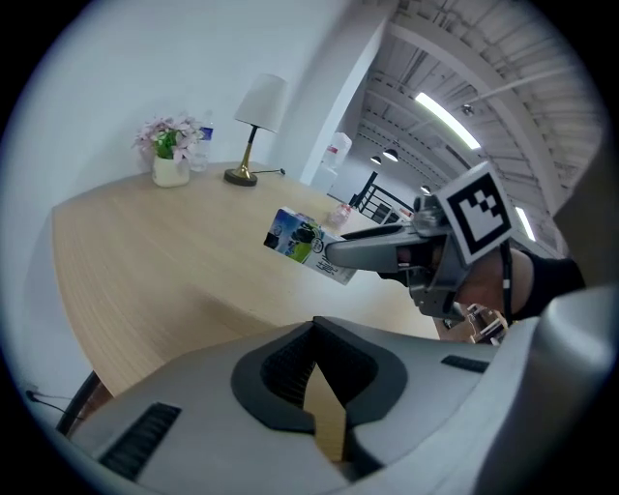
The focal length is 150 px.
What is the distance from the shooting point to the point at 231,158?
2.104 feet

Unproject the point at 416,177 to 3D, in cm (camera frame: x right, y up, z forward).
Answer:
(400.2, 258.6, 455.0)

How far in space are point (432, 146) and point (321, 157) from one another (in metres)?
4.00

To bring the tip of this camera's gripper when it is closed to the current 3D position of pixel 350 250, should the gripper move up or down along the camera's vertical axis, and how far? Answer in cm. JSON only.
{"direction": "up", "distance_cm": 4.8}

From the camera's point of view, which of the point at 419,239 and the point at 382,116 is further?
the point at 382,116

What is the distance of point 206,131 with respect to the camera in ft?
1.16

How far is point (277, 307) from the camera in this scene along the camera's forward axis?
194 mm

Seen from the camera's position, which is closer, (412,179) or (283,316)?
(283,316)

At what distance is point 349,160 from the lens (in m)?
4.87

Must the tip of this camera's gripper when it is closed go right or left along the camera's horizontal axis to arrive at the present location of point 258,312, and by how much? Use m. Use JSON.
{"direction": "left", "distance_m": 0.076}

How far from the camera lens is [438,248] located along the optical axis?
10.5 centimetres

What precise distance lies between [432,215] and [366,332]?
121 millimetres

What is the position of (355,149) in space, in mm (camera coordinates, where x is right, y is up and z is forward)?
(1620, 3494, 4635)

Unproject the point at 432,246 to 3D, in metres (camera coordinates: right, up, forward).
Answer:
(0.110, -0.001, 0.110)

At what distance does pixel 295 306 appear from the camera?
208 millimetres

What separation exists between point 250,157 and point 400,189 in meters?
5.87

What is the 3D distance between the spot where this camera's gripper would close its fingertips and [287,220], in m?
0.10

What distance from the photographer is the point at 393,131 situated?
3.31 m

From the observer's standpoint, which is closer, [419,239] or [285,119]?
[419,239]

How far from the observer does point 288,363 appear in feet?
0.22

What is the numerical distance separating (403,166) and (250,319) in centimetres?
638.2

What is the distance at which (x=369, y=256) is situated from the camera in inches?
5.25

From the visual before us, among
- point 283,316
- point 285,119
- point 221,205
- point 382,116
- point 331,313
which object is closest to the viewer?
point 283,316

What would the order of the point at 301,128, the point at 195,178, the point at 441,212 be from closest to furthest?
the point at 441,212 < the point at 195,178 < the point at 301,128

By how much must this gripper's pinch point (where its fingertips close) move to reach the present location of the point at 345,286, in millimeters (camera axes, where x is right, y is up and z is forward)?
(64, -32, 182)

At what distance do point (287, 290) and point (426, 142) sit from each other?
5.20 metres

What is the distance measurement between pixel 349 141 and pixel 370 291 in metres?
1.88
